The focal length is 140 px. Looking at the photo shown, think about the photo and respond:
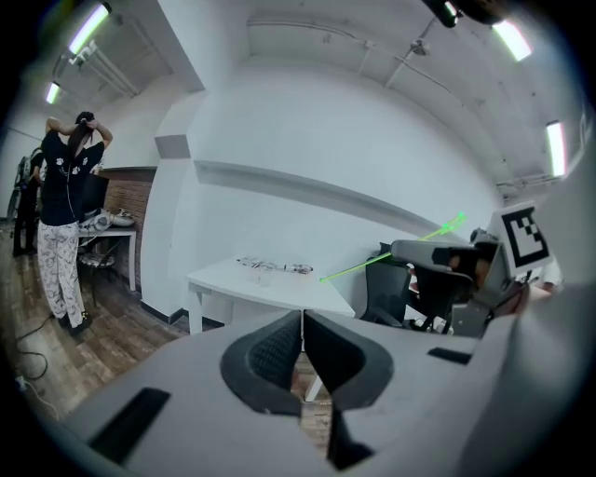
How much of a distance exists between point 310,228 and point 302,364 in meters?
1.202

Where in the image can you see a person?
[65,214]

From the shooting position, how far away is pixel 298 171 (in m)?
0.995

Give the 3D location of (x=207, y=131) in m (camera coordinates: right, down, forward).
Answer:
(-0.805, -0.938, 0.925)

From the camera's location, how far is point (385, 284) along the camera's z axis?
3.395 ft

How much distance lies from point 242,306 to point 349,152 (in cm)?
160.9

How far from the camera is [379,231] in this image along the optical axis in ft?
3.994

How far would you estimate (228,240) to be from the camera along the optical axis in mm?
1128

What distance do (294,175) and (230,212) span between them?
622 millimetres

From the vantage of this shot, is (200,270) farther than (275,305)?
Yes

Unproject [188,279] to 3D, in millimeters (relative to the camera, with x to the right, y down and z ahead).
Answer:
(-509, 188, 538)

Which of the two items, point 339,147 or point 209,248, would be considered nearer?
point 339,147

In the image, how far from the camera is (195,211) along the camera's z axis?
1.101 metres

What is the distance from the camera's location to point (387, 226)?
1223mm

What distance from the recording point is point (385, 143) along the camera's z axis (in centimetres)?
103.7

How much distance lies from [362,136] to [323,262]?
1.176 metres

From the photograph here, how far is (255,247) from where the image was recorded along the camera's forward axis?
1145 millimetres

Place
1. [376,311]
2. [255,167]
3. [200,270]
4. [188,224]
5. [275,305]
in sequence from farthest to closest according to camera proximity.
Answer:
[188,224] > [255,167] > [376,311] > [200,270] > [275,305]
